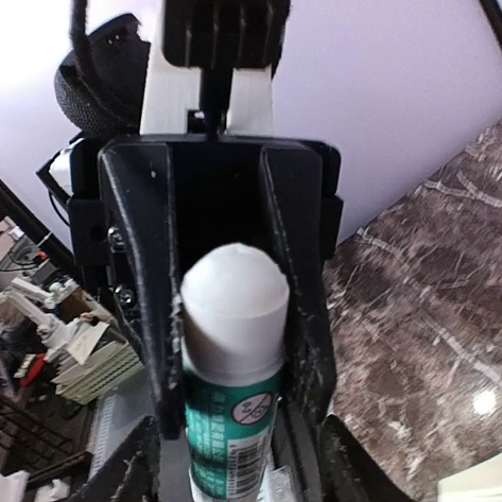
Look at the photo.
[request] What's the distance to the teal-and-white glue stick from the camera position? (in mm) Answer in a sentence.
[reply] Relative to the camera, the teal-and-white glue stick sits at a depth of 63 millimeters.
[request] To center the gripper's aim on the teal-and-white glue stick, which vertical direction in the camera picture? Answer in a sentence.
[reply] In this camera frame, the fingers aim at the teal-and-white glue stick once they move up.
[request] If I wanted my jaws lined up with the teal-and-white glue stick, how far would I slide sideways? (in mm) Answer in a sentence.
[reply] The side offset from the fingertips to the teal-and-white glue stick works out to 1 millimeter to the left.
